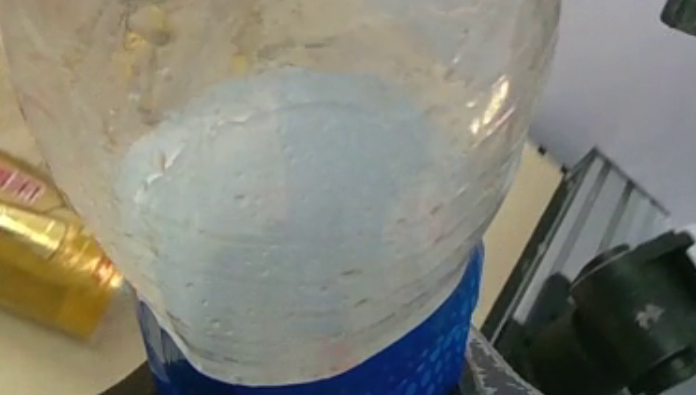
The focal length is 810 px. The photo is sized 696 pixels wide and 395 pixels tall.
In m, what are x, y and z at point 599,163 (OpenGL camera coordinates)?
(0.251, 0.033, -0.795)

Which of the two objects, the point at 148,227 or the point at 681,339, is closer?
the point at 148,227

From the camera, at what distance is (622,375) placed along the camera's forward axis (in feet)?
1.598

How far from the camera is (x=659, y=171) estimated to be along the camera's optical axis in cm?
78.5

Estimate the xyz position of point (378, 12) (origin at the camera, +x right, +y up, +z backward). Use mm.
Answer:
(3, 18, -77)

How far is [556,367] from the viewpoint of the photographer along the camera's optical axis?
539 millimetres

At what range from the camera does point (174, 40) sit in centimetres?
7.6

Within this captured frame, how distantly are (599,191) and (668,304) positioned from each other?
31.4 cm

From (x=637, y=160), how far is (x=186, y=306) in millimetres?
774

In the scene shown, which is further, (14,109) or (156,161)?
(14,109)

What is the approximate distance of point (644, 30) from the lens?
2.355 feet

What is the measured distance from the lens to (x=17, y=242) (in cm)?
38.9

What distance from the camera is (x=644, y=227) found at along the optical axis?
2.524ft

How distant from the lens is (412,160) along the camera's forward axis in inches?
3.21

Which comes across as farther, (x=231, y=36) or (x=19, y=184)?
(x=19, y=184)

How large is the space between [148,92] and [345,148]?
0.064ft

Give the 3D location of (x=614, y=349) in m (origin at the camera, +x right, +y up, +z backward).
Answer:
(0.161, -0.091, -0.481)

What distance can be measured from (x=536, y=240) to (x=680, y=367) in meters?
0.232

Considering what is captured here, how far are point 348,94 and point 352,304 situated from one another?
22mm

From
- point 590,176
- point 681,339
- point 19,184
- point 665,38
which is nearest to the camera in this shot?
point 19,184

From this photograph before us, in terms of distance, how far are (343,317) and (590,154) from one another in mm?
759

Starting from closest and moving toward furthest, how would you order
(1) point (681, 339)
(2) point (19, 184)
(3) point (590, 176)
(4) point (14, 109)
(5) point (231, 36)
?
(5) point (231, 36) < (2) point (19, 184) < (1) point (681, 339) < (4) point (14, 109) < (3) point (590, 176)

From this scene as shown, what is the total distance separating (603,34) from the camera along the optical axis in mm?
737
